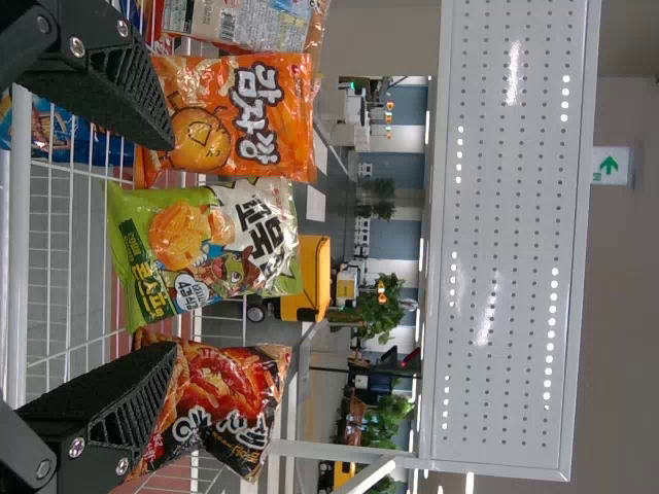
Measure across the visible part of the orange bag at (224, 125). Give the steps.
Real span ≈ 13.2 cm
Opposite edges: (222, 58), (226, 175)
Span in the image = sqrt((226 - 222)^2 + (175 - 58)^2) = 117 px
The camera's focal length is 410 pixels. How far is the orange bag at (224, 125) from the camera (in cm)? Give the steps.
Distance = focal length * real span / span in the image = 410 * 13.2 / 117 = 46.3 cm
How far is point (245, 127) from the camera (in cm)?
46.5
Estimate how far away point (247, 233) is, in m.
0.490
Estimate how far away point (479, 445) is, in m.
0.526
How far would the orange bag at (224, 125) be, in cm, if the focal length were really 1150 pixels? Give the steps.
Distance = focal length * real span / span in the image = 1150 * 13.2 / 117 = 129.7 cm
